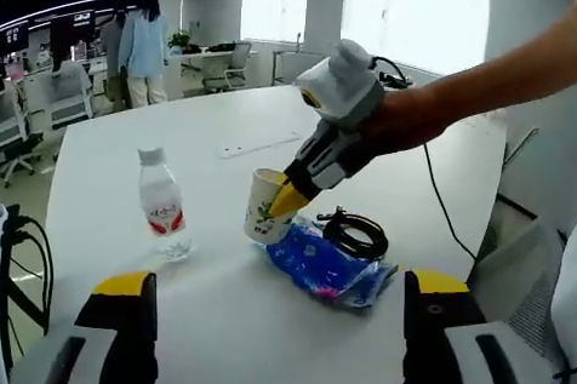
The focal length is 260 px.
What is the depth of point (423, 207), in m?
0.480
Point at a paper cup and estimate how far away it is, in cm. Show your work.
Position in the image: (266, 229)
Opposite edges: (264, 244), (277, 172)
Span in pixels = sqrt((277 - 264)^2 + (244 - 172)^2) = 73 px
Physical span: about 9.1 cm
Depth = focal length * physical span / span in pixels = 260 * 9.1 / 73 = 32.4 cm
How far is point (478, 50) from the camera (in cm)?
170.7
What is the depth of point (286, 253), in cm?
33.7
